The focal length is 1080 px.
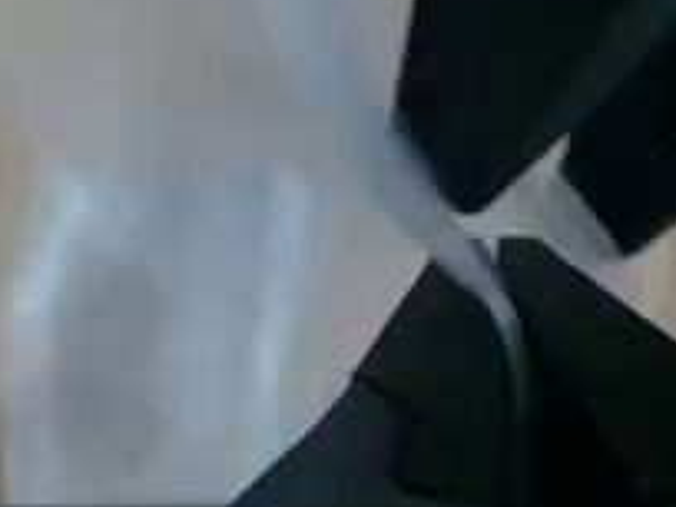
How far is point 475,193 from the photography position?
102 mm

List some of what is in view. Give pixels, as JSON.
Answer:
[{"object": "clear bag", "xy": [465, 240]}]

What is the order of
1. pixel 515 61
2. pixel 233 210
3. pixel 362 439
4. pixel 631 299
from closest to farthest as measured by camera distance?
1. pixel 362 439
2. pixel 515 61
3. pixel 233 210
4. pixel 631 299

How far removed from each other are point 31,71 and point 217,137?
0.035 m

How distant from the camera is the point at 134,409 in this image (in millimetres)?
184

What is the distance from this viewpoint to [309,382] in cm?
20.3

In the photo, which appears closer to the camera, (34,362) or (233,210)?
(34,362)

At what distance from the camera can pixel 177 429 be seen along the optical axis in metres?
0.188

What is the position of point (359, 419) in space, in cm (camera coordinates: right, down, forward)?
(0.1, 1.0, 7.0)

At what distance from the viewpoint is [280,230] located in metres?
0.202

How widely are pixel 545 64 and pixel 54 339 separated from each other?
111mm

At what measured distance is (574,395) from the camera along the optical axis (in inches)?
2.86

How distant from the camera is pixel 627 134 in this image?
12.5cm

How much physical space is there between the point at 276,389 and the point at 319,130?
0.049 metres

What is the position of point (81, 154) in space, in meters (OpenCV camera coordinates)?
(-0.043, -0.017, 0.182)

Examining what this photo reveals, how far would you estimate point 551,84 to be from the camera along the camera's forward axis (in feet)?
0.304

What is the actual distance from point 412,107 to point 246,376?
10.2 centimetres

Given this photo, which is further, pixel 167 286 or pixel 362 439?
pixel 167 286
